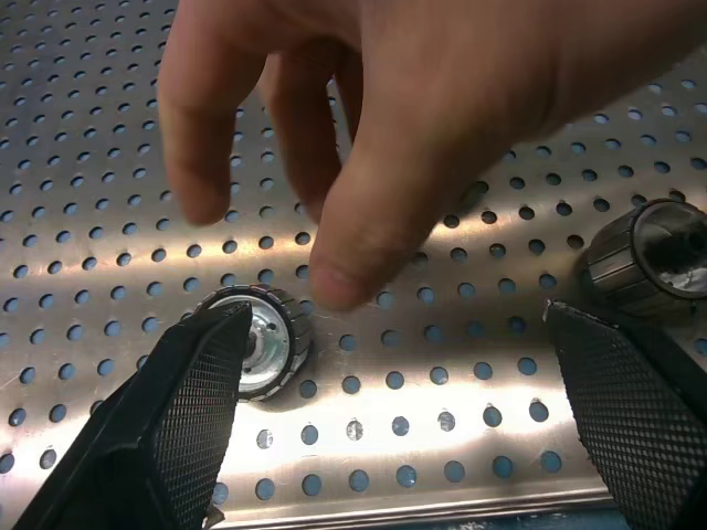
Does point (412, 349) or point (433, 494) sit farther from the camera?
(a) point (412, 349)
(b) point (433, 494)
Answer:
a
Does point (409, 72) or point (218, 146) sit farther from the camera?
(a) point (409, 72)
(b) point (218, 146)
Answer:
b
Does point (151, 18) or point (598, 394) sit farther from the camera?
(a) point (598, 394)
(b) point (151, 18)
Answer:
b
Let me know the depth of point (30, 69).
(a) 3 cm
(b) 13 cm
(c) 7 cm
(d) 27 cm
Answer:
d
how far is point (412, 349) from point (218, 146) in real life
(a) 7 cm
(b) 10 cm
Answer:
b
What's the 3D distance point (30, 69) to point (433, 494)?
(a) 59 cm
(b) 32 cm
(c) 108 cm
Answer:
b
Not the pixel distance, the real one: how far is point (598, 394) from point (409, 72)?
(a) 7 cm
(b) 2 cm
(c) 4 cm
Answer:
a
